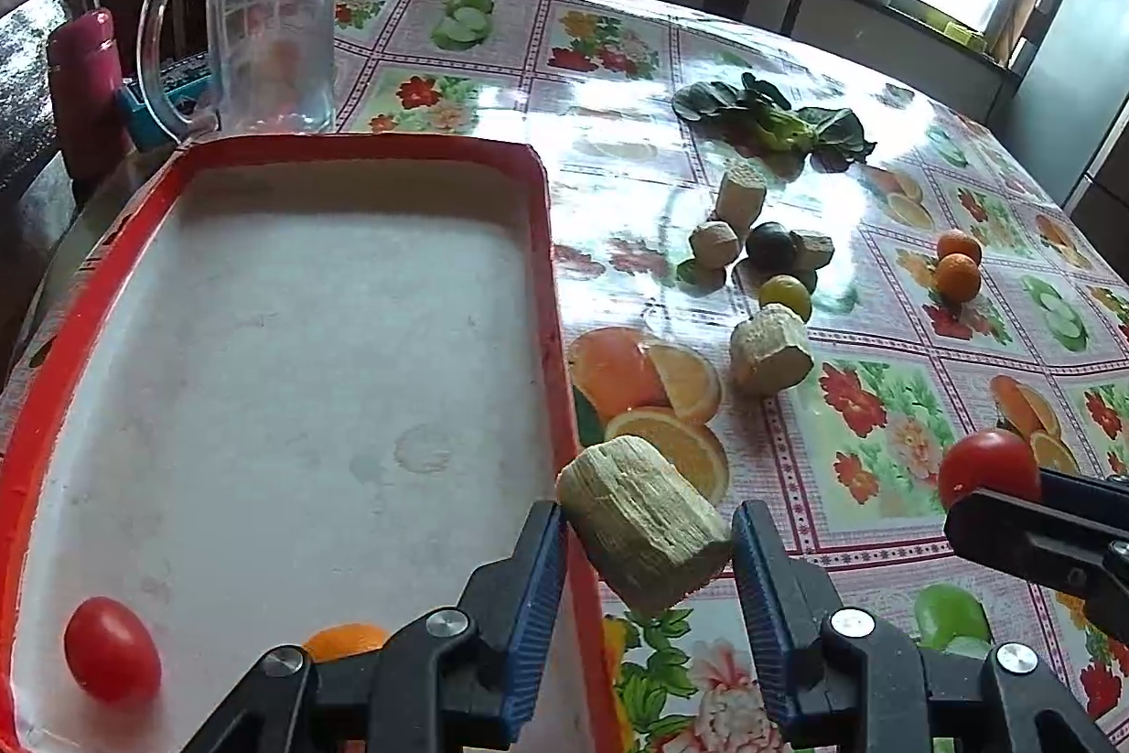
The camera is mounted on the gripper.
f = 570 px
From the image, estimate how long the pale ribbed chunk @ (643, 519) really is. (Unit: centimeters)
close to 3.7 centimeters
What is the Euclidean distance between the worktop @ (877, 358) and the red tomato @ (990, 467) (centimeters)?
approx 16.5 centimeters
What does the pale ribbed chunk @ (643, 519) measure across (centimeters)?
Approximately 2.7 centimeters.
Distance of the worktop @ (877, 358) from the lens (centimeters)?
Depth: 28.3 centimeters.
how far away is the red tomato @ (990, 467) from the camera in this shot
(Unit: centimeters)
About 12.5 centimeters.
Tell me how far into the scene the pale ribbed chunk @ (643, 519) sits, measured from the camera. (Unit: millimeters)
It's roughly 109 millimeters from the lens.
